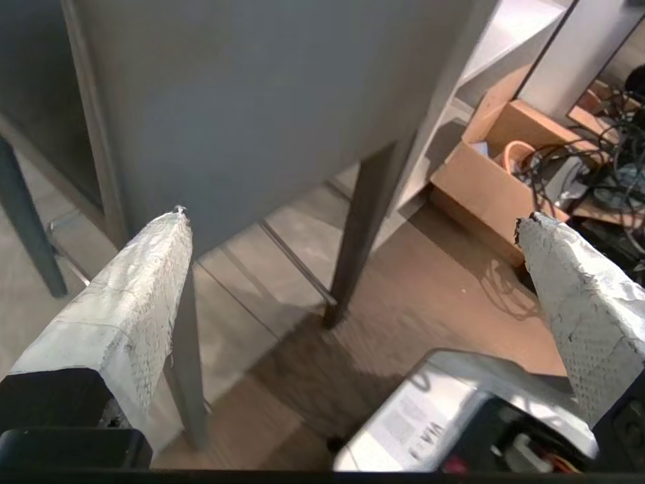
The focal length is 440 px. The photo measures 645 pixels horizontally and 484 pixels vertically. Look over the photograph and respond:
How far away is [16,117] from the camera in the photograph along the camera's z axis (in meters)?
0.386

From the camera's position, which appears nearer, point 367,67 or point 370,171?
point 367,67

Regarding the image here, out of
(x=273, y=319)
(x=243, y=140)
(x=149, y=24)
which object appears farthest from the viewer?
(x=273, y=319)

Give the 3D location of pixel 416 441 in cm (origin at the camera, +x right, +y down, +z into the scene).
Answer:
(13.4, 28.4, 61.5)

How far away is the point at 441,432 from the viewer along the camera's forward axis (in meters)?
0.623

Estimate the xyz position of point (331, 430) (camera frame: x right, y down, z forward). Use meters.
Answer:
(0.017, 0.366, 0.838)

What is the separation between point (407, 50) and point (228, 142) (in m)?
0.181

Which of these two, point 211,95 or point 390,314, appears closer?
point 211,95

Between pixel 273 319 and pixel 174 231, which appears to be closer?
pixel 174 231

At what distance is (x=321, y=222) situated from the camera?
3.803 feet

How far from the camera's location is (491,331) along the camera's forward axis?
107.2 cm

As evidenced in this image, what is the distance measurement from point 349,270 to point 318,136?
436mm

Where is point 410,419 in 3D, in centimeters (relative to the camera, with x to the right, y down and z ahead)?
(12.8, 26.0, 63.1)

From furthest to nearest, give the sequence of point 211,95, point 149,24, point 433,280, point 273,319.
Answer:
1. point 433,280
2. point 273,319
3. point 211,95
4. point 149,24

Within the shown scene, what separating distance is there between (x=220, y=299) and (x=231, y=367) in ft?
0.520

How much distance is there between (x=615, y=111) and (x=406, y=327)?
0.910 meters

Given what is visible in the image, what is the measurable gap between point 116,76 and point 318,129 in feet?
0.555

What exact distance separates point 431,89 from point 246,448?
0.677 meters

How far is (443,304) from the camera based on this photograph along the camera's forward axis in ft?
3.567

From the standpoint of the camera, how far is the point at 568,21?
1.126m

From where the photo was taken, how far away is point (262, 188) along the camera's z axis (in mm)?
350

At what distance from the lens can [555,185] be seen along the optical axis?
1.098m

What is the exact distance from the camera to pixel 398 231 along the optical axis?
120.6 centimetres
